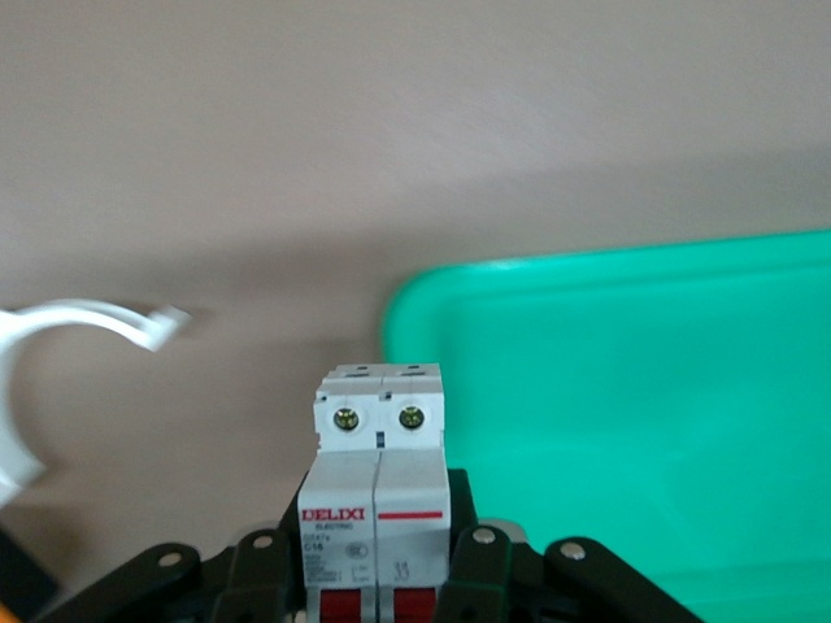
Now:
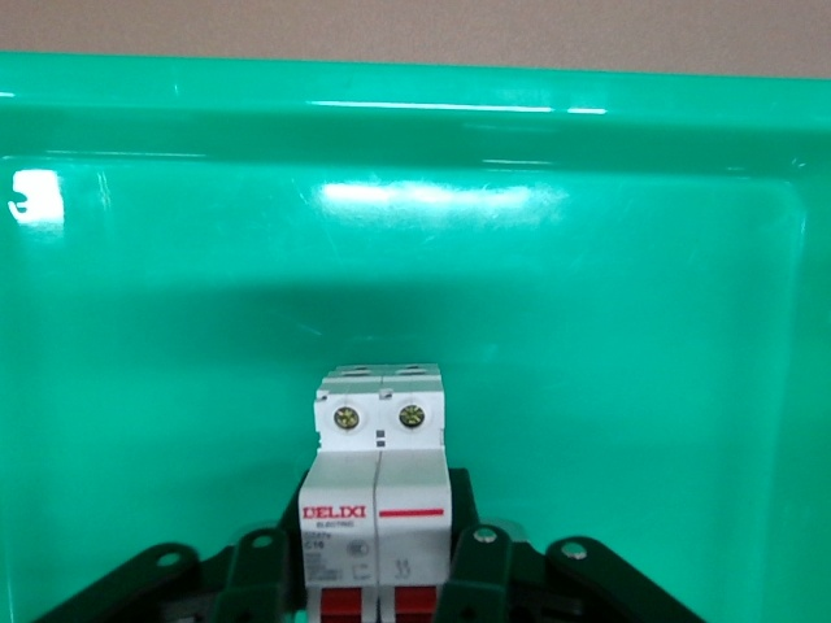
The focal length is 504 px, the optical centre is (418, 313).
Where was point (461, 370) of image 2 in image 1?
[718, 395]
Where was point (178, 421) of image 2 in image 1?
[551, 444]
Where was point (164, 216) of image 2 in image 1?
[544, 328]
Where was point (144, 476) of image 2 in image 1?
[531, 478]
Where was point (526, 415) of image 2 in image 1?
[757, 416]
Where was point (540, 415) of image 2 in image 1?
[765, 415]
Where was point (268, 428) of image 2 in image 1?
[604, 442]
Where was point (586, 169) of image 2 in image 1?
[795, 271]
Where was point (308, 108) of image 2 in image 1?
[658, 272]
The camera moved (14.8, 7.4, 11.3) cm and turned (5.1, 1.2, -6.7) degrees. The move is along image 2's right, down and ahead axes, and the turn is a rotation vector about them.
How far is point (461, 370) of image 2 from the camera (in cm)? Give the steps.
Match in image 1: (718, 395)
Lens distortion: small
Corrected for the turn = (718, 395) rotated by (-5.1, -1.2, 6.7) degrees = (696, 475)
Disparity in x = 696 − 461 = 235 px
Pixels from centre = 696 − 418 = 278 px
Depth = (focal length × move right − pixels from centre × move ahead) ÷ disparity = (504 × 14.8 − 278 × 11.3) ÷ 235 = (7459.2 − 3141.4) ÷ 235 = 4317.8 ÷ 235 = 18.4 cm
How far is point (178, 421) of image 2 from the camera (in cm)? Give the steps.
Match in image 1: (551, 444)
Lens distortion: small
Corrected for the turn = (551, 444) rotated by (-5.1, -1.2, 6.7) degrees = (524, 507)
Disparity in x = 524 − 178 = 346 px
Pixels from centre = 524 − 418 = 106 px
Depth = (focal length × move right − pixels from centre × move ahead) ÷ disparity = (504 × 14.8 − 106 × 11.3) ÷ 346 = (7459.2 − 1197.8) ÷ 346 = 6261.4 ÷ 346 = 18.1 cm
